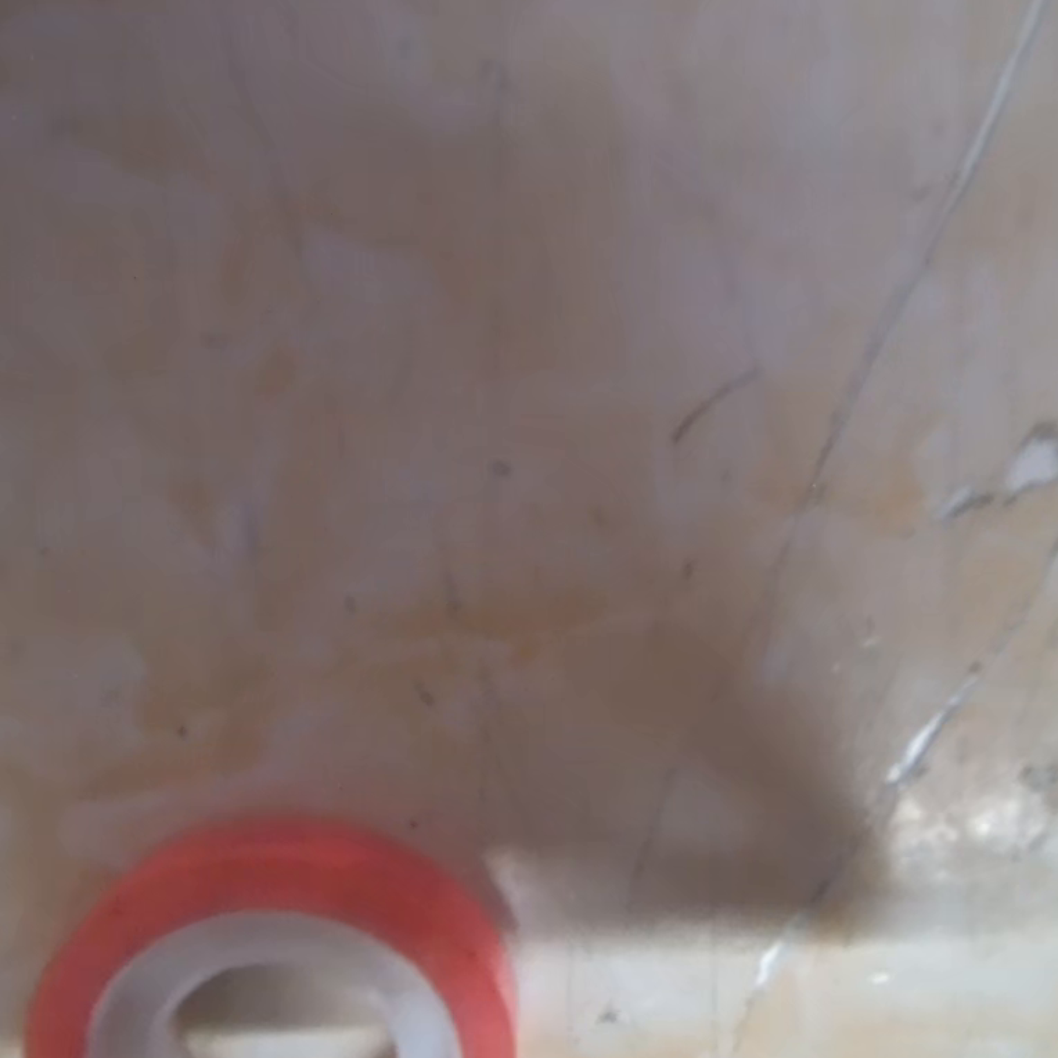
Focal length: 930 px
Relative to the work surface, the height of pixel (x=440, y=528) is 0.0 centimetres.
